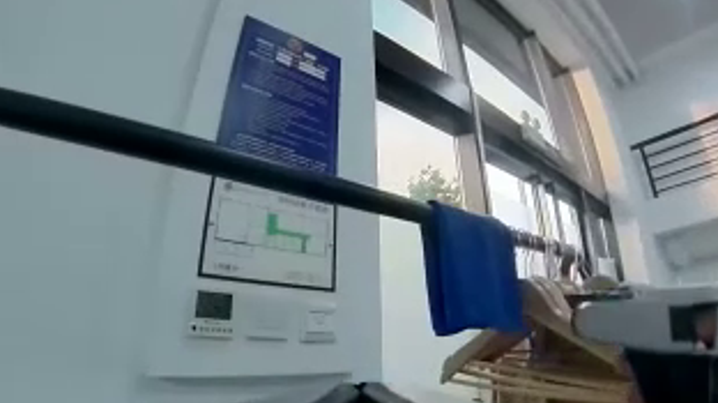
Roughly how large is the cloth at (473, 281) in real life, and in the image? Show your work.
Actual size ≈ 12.9 cm
Opposite edges: (464, 211), (479, 327)
Size in pixels = √((479 − 464)² + (327 − 211)²) = 117 px
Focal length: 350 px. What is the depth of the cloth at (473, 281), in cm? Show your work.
Distance = focal length × actual size / size in pixels = 350 × 12.9 / 117 = 38.6 cm
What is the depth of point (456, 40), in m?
2.080
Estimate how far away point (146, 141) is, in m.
0.208
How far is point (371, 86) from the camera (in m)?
1.025
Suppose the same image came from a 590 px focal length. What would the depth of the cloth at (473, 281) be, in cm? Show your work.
Distance = focal length × actual size / size in pixels = 590 × 12.9 / 117 = 65.1 cm
